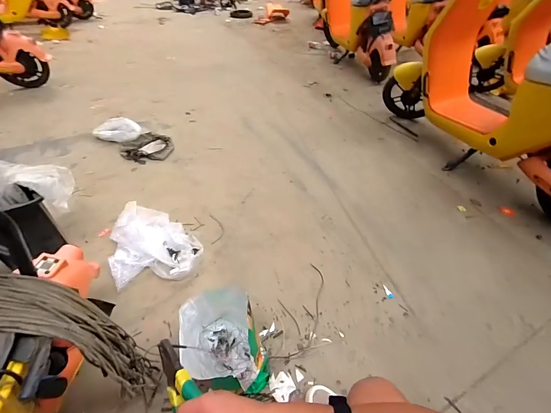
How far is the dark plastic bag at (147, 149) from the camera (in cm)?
173.8
